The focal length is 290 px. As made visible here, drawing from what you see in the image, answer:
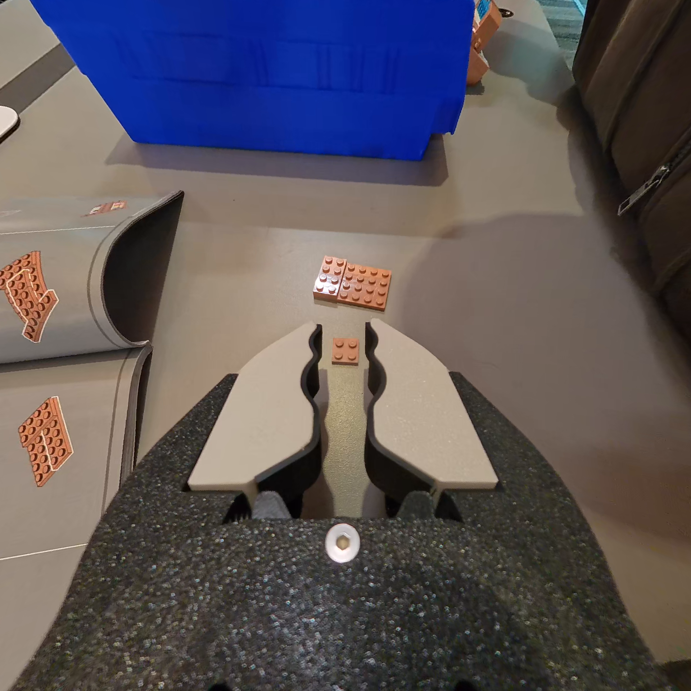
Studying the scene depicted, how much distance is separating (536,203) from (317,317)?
8.36 inches

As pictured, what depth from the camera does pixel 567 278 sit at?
0.208 metres

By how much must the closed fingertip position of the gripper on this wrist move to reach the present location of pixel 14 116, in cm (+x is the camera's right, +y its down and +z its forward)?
(-31.1, -20.7, 12.9)

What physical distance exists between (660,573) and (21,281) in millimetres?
325

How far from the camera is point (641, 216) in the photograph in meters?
0.217

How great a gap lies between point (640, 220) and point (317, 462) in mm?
301

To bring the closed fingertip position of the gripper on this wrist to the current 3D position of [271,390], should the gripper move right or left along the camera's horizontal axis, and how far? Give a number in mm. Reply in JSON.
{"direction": "left", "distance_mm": 22}

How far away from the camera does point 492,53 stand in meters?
0.368

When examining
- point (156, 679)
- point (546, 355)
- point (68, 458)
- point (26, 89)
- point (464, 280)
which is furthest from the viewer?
point (26, 89)

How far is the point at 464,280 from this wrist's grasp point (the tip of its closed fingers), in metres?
0.110

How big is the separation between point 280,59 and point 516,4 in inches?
20.10

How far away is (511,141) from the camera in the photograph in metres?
0.283

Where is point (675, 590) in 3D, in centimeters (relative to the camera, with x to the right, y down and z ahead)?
(14.7, 10.9, 12.9)

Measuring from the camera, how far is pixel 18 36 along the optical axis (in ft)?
1.168

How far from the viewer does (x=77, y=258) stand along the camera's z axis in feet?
0.471

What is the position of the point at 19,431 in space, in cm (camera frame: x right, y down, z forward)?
(-16.0, 4.2, 14.2)

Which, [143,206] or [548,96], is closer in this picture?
[143,206]

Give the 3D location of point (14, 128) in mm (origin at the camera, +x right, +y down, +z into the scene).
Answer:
(-310, -203, 271)

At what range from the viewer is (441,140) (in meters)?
0.280

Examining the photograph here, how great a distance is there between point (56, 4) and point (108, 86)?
4.5cm

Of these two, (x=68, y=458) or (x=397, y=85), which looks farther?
(x=397, y=85)

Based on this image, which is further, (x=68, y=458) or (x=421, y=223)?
(x=421, y=223)

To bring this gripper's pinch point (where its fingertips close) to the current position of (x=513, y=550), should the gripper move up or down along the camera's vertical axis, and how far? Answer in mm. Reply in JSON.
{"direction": "down", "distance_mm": 46}

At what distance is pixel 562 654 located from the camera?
3.8cm

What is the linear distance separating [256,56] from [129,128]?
0.141m

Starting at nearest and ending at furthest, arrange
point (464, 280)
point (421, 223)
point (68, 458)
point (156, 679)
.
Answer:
1. point (156, 679)
2. point (68, 458)
3. point (464, 280)
4. point (421, 223)

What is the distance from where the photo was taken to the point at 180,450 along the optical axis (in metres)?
0.070
